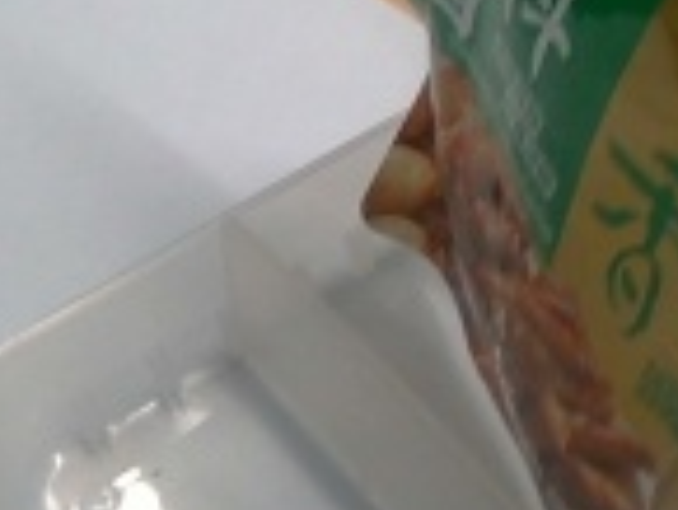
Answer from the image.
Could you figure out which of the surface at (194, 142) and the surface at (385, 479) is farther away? The surface at (194, 142)
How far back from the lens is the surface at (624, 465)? Around 8.3 in
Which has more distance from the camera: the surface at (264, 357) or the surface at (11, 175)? The surface at (11, 175)
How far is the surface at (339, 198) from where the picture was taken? Around 12.2 in
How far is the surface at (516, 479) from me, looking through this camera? Around 11.6 in
